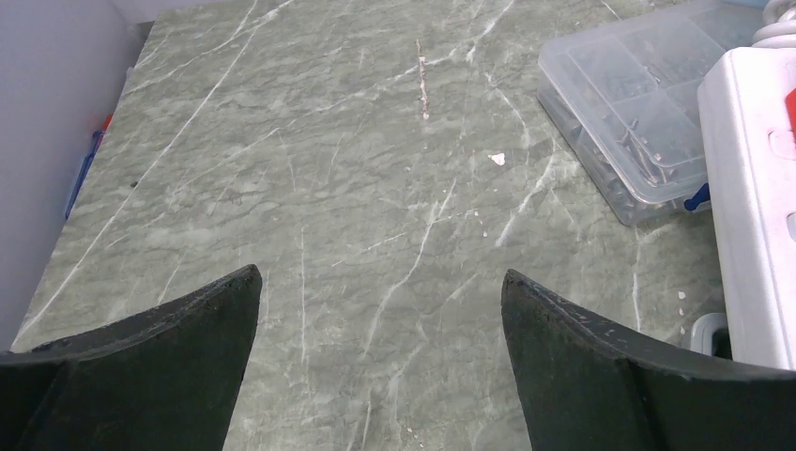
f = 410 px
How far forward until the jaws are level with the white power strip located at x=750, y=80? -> 10 centimetres ahead.
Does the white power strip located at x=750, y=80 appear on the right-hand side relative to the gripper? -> Yep
